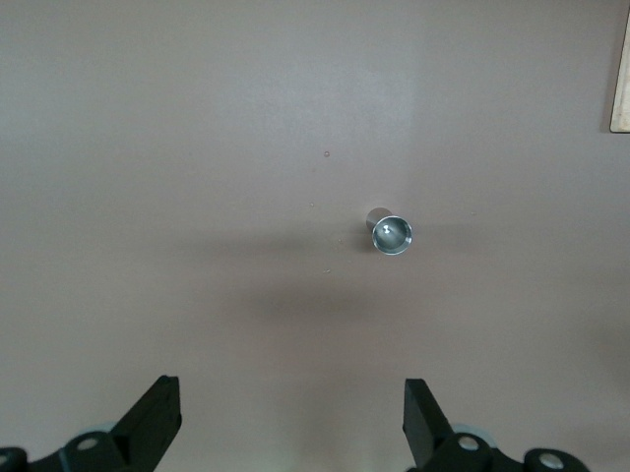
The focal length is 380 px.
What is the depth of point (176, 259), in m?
0.581
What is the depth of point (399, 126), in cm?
53.8
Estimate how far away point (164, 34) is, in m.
0.512
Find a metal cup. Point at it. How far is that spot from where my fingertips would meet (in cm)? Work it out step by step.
Where the fingertips would meet: pixel (294, 384), depth ≈ 16.4 cm
Metal cup: pixel (390, 230), depth ≈ 47.9 cm
Forward = object depth - fingertip depth = 47.9 - 16.4 = 31.5 cm
Right of the fingertips ≈ 10.0 cm
Down from the fingertips ≈ -7.4 cm
Straight-line distance = √(forward² + right² + down²) = √(31.5² + 10.0² + (-7.4)²) = 33.9 cm
